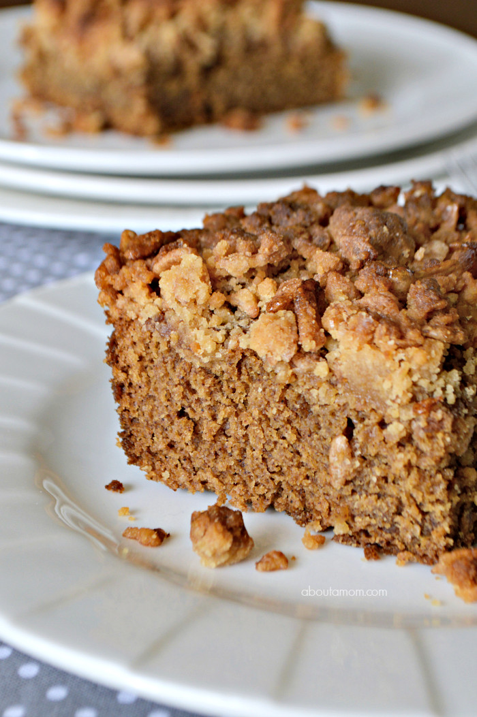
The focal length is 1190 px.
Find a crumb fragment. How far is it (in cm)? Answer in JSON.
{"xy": [219, 536], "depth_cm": 23.5}
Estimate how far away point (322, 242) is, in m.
0.26
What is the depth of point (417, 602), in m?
0.23
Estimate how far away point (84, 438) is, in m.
0.28
